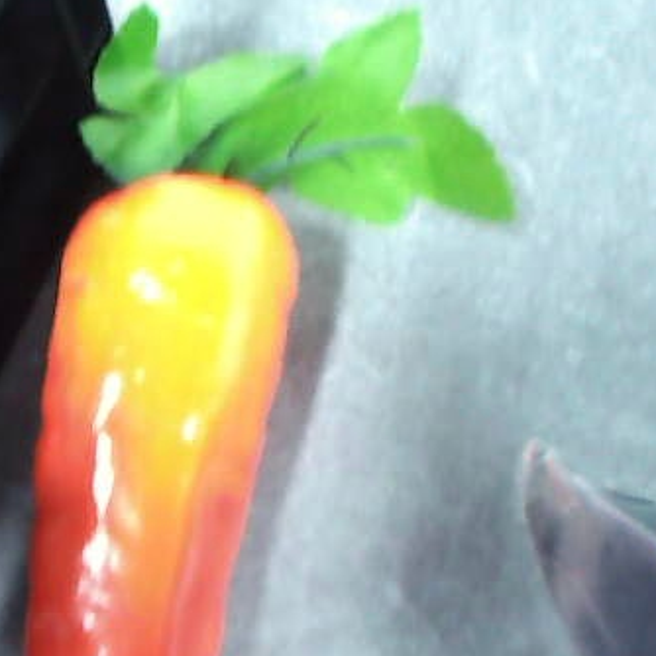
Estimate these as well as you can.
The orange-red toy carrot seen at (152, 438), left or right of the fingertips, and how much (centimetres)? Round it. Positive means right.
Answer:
-1
